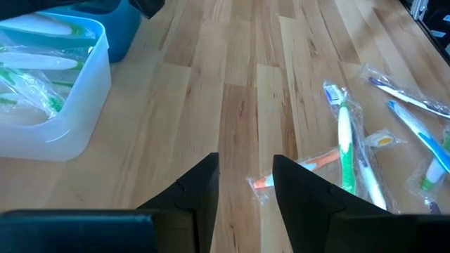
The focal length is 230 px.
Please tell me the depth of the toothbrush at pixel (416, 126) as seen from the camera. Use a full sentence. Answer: The toothbrush at pixel (416, 126) appears at a camera distance of 295 mm.
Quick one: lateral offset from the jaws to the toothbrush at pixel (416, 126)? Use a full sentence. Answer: Laterally, the toothbrush at pixel (416, 126) lies away from the gripper tips by 238 mm right.
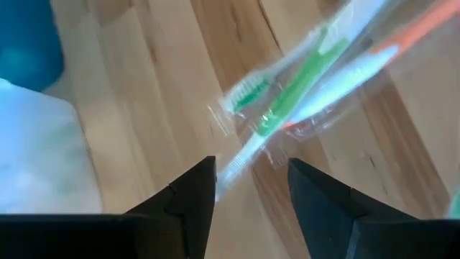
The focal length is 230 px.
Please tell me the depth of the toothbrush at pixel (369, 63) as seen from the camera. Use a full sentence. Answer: The toothbrush at pixel (369, 63) appears at a camera distance of 119 mm.
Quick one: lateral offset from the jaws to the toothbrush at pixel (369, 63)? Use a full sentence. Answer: Laterally, the toothbrush at pixel (369, 63) lies away from the gripper tips by 61 mm right.
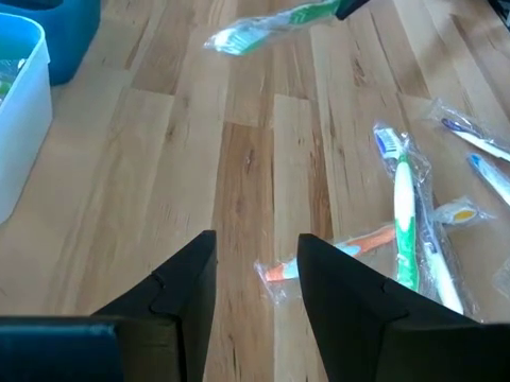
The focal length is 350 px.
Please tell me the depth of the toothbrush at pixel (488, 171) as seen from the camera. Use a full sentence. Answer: The toothbrush at pixel (488, 171) appears at a camera distance of 314 mm.
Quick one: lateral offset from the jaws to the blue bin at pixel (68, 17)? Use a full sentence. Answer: Laterally, the blue bin at pixel (68, 17) lies away from the gripper tips by 126 mm left.
